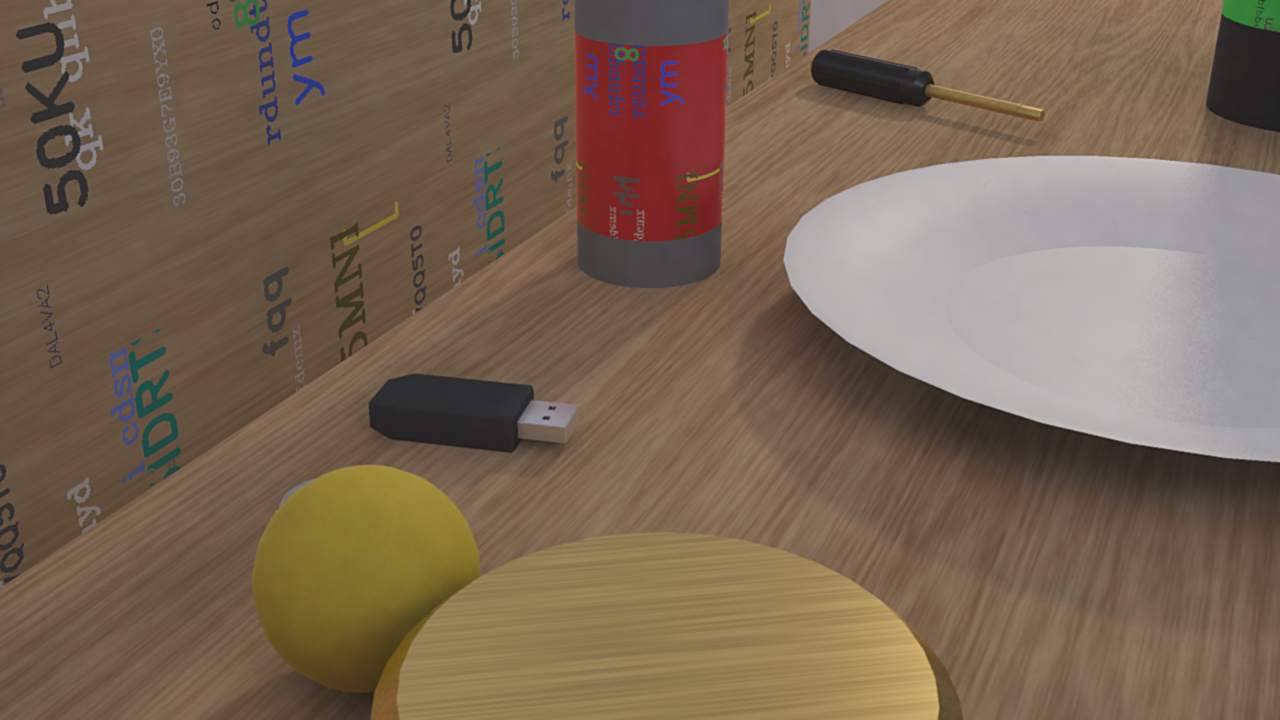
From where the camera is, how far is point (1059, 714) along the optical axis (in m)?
0.254

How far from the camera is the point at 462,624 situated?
21.8cm

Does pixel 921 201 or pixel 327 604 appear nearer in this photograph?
pixel 327 604

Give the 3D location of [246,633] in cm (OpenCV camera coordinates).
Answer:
(-7.5, 5.2, 27.4)

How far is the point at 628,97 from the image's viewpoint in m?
0.409

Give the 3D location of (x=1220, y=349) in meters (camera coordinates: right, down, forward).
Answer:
(0.155, -0.003, 0.386)

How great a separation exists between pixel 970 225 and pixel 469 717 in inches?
11.91

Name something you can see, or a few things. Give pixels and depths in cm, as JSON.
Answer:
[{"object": "ball", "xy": [357, 571], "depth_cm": 23.7}, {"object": "USB stick", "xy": [467, 413], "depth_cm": 33.7}]

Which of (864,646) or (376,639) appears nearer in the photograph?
(864,646)

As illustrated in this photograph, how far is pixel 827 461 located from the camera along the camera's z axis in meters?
0.337

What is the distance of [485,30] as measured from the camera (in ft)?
2.799

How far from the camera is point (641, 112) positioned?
41.0 centimetres

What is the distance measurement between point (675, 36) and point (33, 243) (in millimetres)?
299

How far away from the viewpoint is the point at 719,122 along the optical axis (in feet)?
1.393

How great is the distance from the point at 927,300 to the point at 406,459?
160 millimetres

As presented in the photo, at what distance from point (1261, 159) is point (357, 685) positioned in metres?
0.444

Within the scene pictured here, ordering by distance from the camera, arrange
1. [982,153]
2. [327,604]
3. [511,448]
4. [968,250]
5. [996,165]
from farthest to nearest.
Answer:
1. [982,153]
2. [996,165]
3. [968,250]
4. [511,448]
5. [327,604]

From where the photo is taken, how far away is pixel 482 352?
39.1cm
